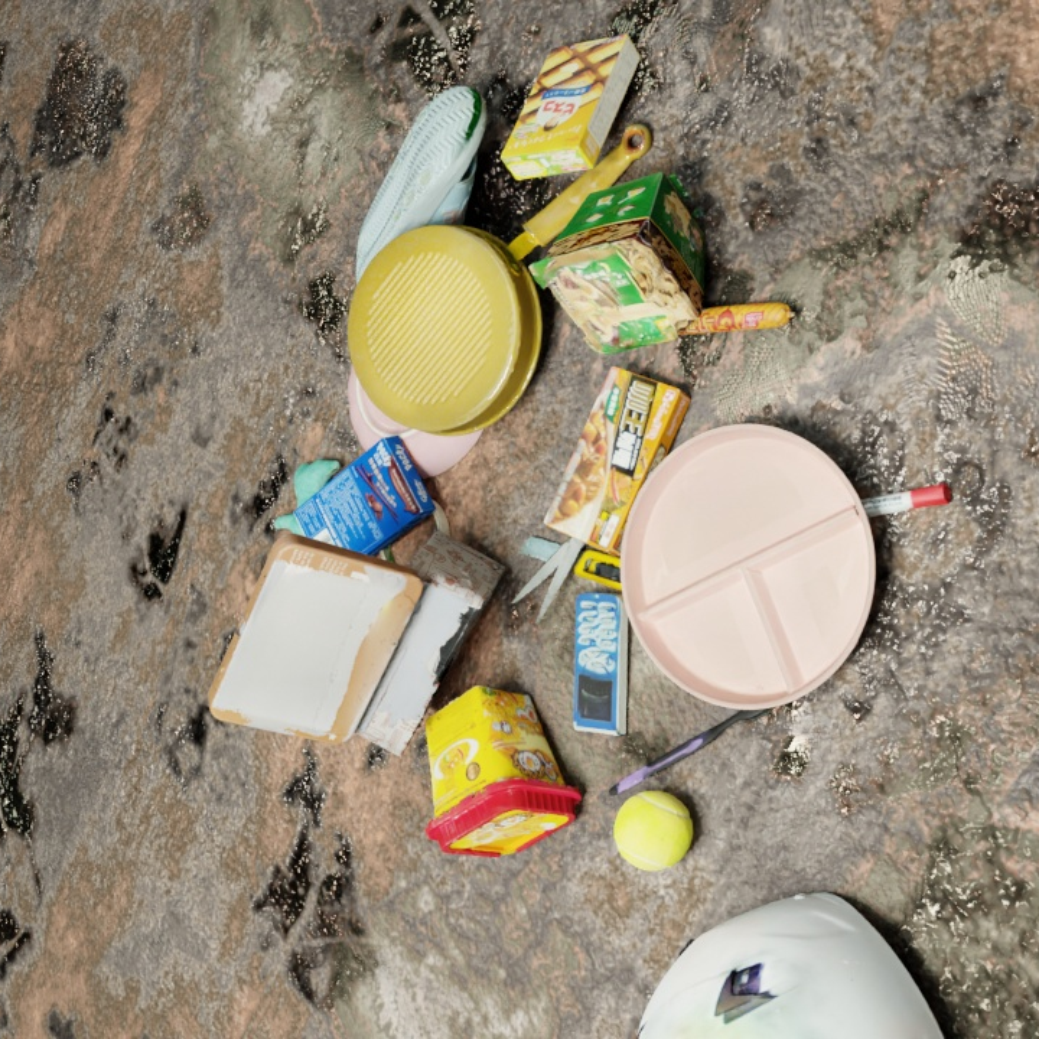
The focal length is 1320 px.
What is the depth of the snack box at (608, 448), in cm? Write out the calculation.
Edges: (652, 377), (581, 543)
Physical span ≈ 15.7 cm
Apparent span = sqrt((652 - 581)^2 + (543 - 377)^2) = 181 px
Distance = focal length * physical span / apparent span = 1320 * 15.7 / 181 = 114.5 cm
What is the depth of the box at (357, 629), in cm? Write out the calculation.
Edges: (435, 533), (341, 741)
Physical span ≈ 20.1 cm
Apparent span = sqrt((435 - 341)^2 + (741 - 533)^2) = 228 px
Distance = focal length * physical span / apparent span = 1320 * 20.1 / 228 = 116.4 cm
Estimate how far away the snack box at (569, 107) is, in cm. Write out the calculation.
Edges: (601, 39), (539, 177)
Physical span ≈ 13.7 cm
Apparent span = sqrt((601 - 539)^2 + (177 - 39)^2) = 151 px
Distance = focal length * physical span / apparent span = 1320 * 13.7 / 151 = 119.8 cm
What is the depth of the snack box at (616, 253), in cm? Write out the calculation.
Edges: (620, 183), (618, 353)
Physical span ≈ 14.4 cm
Apparent span = sqrt((620 - 618)^2 + (353 - 183)^2) = 170 px
Distance = focal length * physical span / apparent span = 1320 * 14.4 / 170 = 111.8 cm
